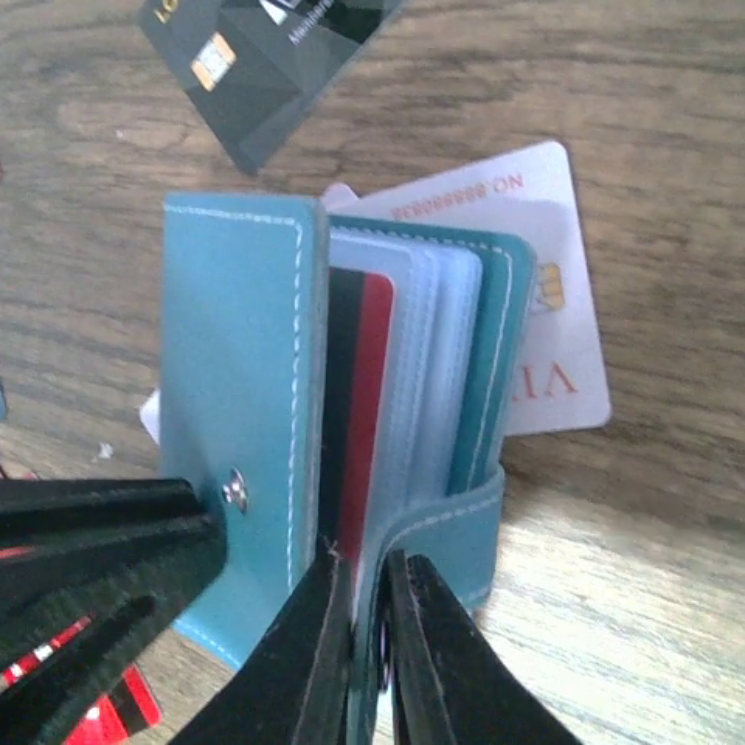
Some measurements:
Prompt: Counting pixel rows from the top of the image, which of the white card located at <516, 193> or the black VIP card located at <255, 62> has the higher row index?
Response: the white card

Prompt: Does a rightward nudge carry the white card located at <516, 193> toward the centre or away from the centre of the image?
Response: away from the centre

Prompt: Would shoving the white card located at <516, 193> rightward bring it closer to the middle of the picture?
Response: no

